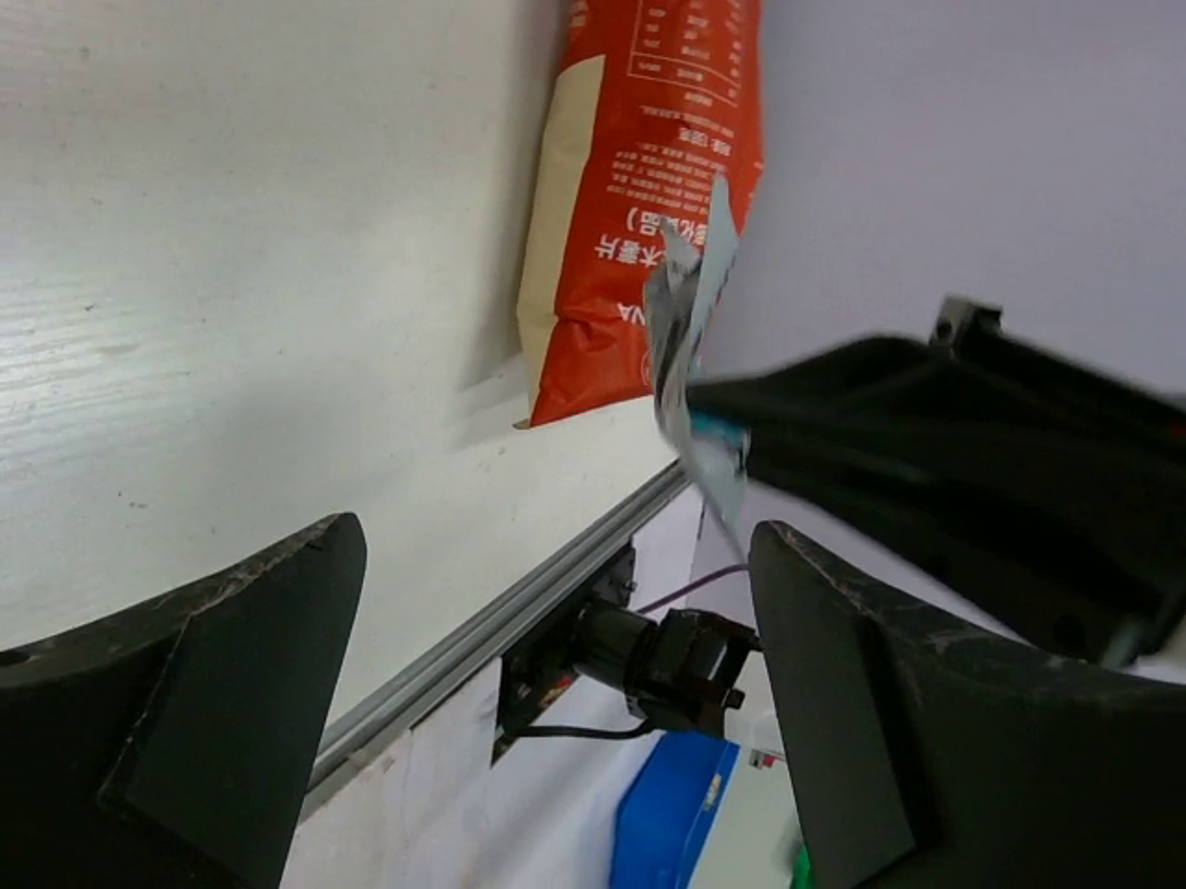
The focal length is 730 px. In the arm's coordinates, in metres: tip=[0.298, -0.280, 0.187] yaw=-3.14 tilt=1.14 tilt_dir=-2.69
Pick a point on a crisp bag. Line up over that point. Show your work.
Crisp bag: at (656, 102)
Where the gripper would land: (78, 391)
Offset right in the picture ~ 0.244 m
Offset up in the picture ~ 0.074 m
Picture right, in the arm's axes = (cos(yaw), sin(yaw)) = (cos(-3.14), sin(-3.14)) = (-1.000, -0.002)
Picture up, in the arm's axes = (-sin(yaw), cos(yaw)) = (0.002, -1.000)
Move = offset right * picture right + offset up * picture up = 0.244 * (-1.000, -0.002) + 0.074 * (0.002, -1.000) = (-0.244, -0.074) m
Goal = tip + move = (0.298, -0.280) + (-0.244, -0.074) = (0.054, -0.354) m
Distance to move = sqrt((-0.244)**2 + (-0.074)**2) = 0.255 m
Lined up to begin with (within 0.02 m)? 0.255 >= 0.02, so no
